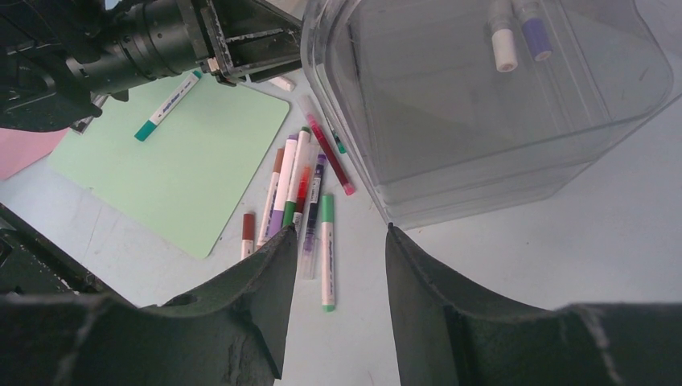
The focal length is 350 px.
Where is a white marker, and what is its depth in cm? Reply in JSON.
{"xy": [327, 199], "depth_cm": 38.4}
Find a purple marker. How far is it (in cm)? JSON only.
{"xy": [289, 148], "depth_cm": 40.7}
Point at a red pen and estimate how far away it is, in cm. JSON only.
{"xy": [306, 104], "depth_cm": 42.7}
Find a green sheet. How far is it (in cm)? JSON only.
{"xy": [171, 178], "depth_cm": 44.3}
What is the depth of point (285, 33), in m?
0.270
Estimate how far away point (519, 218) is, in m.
0.343
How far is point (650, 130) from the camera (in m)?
0.339
